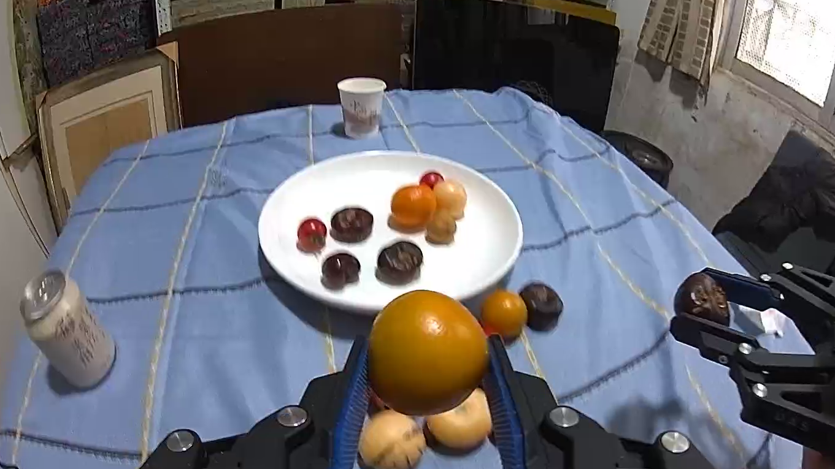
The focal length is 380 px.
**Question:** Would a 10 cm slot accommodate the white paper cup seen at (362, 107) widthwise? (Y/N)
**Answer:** Y

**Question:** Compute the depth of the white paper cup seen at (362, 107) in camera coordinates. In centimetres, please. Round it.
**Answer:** Around 52 cm

